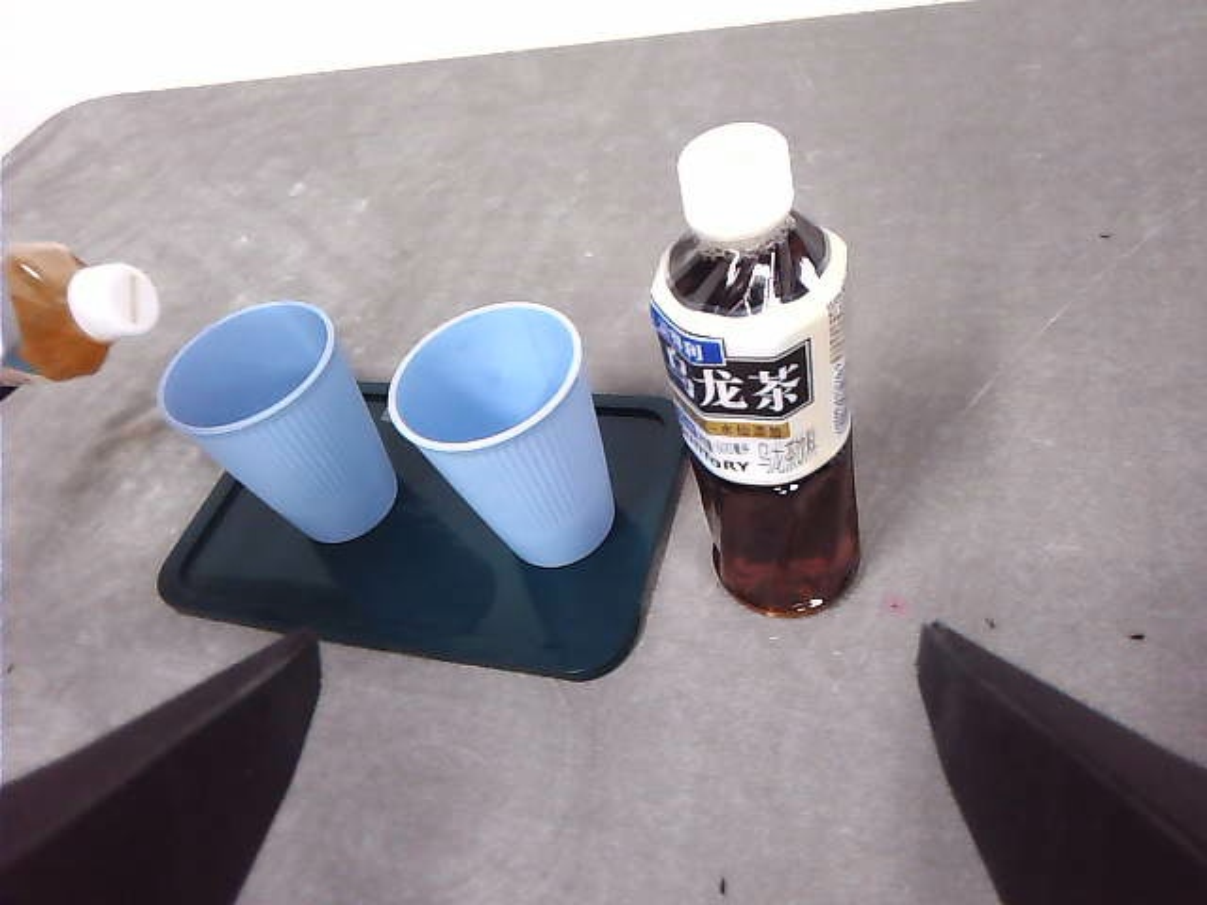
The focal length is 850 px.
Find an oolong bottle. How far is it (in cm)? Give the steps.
Location: (760, 378)
Edges: (669, 373), (844, 366)
Size in the image = √((844 - 669)² + (373 - 366)²) = 175 px
Real size ≈ 5.5 cm
Depth = focal length × real size / size in the image = 850 × 5.5 / 175 = 26.7 cm
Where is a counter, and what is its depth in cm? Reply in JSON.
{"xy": [1055, 244], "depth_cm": 46.9}
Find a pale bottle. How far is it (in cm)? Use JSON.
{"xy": [74, 313], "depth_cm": 38.2}
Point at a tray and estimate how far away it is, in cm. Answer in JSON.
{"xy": [474, 611], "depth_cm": 40.1}
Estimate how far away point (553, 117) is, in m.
0.681
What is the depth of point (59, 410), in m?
0.578
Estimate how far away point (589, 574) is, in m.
0.399
